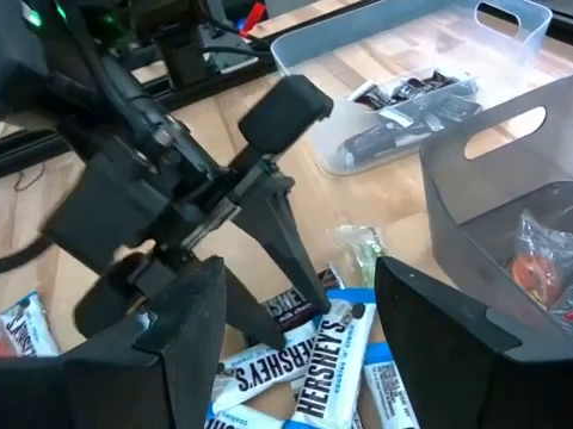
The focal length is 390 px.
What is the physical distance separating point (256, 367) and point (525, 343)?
17.7 cm

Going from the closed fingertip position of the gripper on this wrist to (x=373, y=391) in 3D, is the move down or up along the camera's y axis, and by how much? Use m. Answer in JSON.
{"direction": "down", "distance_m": 0.072}

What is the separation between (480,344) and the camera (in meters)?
0.065

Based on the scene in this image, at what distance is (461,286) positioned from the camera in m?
0.236

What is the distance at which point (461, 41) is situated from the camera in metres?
0.443

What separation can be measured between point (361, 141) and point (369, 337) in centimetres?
17.5

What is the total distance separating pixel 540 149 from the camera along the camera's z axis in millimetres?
256

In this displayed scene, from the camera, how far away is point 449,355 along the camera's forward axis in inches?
2.90

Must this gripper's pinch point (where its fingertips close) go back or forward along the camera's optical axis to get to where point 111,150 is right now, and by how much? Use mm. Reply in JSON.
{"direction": "forward", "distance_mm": 37}

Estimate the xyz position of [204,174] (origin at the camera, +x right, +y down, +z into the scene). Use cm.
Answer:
(-4.2, -2.0, 19.7)

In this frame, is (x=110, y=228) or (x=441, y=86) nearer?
(x=110, y=228)

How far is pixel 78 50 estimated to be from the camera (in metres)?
0.170

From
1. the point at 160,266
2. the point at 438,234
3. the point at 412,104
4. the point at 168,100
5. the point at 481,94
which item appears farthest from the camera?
the point at 168,100

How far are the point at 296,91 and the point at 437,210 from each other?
0.102m

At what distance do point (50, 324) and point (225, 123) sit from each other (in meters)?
0.264

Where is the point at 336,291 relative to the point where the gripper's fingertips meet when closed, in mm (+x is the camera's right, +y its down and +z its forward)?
(23, 29, 129)

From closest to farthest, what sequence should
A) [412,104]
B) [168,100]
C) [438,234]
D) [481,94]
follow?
[438,234]
[412,104]
[481,94]
[168,100]

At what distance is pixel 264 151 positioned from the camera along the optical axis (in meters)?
0.186

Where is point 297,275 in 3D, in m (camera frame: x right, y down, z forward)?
(0.006, 0.033, 0.208)

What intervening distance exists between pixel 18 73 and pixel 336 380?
194mm

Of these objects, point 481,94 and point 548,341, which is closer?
point 548,341

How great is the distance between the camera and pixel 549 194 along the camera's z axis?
27.0 cm

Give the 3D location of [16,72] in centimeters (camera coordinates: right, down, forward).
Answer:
(-9.8, -5.2, 13.5)

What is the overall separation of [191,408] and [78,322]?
0.572 feet

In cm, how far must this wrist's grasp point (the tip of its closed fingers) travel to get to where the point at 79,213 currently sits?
10.0

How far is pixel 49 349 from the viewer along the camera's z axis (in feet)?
0.862

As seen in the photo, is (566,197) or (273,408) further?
(566,197)
